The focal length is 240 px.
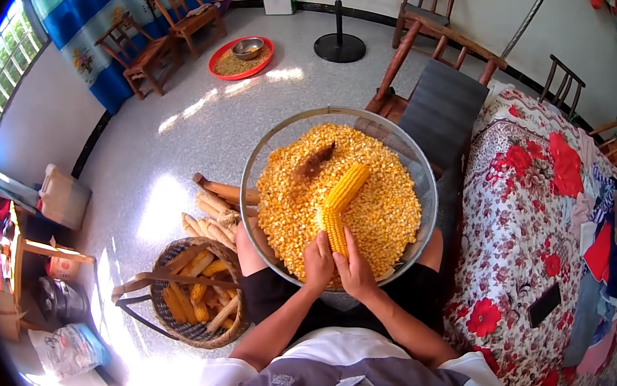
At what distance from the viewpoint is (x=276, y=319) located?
41.8 centimetres

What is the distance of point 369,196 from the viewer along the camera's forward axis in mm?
609

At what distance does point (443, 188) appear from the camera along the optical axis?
3.541ft

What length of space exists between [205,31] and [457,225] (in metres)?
2.238

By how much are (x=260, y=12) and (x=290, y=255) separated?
7.567 ft

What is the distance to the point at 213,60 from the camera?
145.3cm

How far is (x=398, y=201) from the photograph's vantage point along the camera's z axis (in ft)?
2.005

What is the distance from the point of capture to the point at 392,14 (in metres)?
1.327

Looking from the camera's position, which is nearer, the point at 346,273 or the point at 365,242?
the point at 346,273

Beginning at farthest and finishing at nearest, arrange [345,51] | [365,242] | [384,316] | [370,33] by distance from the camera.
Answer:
[370,33] > [345,51] > [365,242] > [384,316]

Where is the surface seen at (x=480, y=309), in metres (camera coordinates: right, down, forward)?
(0.441, 0.317, 0.450)

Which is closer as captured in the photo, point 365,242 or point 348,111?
point 365,242

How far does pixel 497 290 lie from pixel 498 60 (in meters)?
0.730

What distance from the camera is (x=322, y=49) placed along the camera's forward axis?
1433 mm

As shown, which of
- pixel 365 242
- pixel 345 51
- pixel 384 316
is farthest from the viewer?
pixel 345 51

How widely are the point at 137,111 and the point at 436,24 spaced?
6.143ft

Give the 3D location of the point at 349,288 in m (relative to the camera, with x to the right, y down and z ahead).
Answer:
(0.080, 0.194, 0.455)

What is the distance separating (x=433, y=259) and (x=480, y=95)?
1.941 feet

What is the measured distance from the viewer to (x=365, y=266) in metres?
0.463

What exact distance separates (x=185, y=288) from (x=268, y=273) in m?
0.576

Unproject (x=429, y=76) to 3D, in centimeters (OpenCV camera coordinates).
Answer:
(42.7, -41.6, 70.2)

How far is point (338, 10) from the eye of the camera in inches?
44.92
